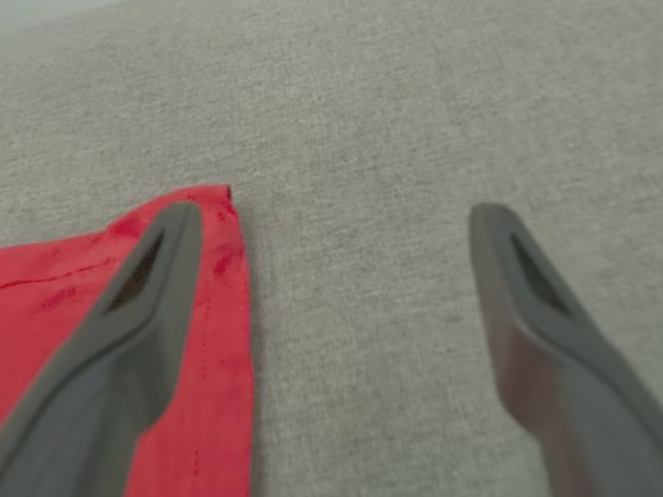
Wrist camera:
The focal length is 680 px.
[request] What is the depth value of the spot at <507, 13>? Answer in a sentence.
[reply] The camera sees the spot at <507, 13> at a depth of 251 millimeters.
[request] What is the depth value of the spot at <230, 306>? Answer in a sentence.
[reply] The camera sees the spot at <230, 306> at a depth of 186 millimeters.
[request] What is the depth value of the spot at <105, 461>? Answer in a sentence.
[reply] The camera sees the spot at <105, 461> at a depth of 75 millimeters.
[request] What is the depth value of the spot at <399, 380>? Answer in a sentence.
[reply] The camera sees the spot at <399, 380> at a depth of 165 millimeters.
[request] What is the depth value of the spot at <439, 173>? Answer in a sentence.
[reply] The camera sees the spot at <439, 173> at a depth of 204 millimeters.
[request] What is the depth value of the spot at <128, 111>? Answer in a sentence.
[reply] The camera sees the spot at <128, 111> at a depth of 269 millimeters.
